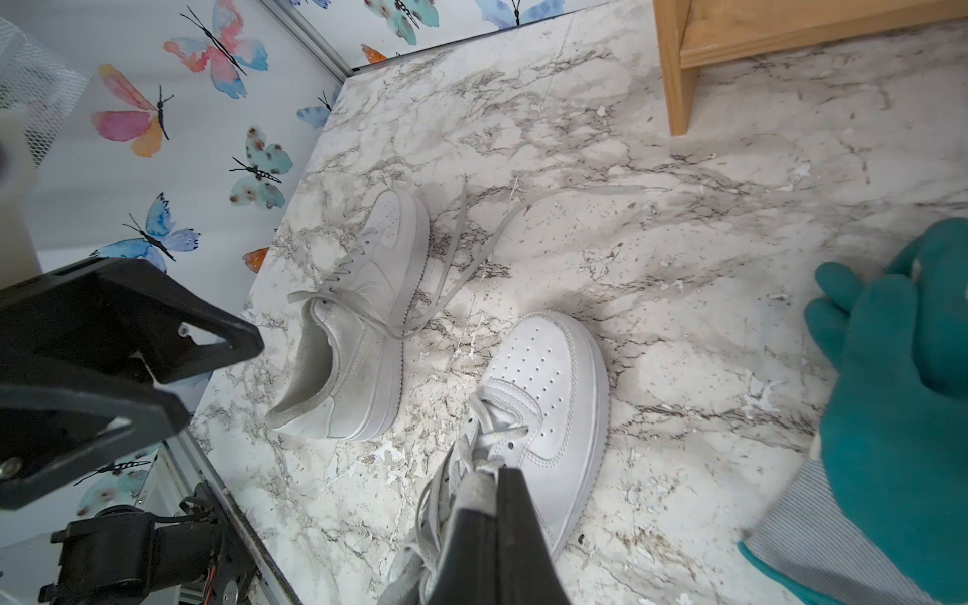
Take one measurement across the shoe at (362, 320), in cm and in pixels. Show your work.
Actual size ~ 26.3 cm
Endpoints: (322, 437), (407, 194)
Size in pixels = sqrt((407 - 322)**2 + (437 - 194)**2) = 257 px
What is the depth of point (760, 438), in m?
0.213
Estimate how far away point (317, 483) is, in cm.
39.9
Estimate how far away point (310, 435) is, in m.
0.306
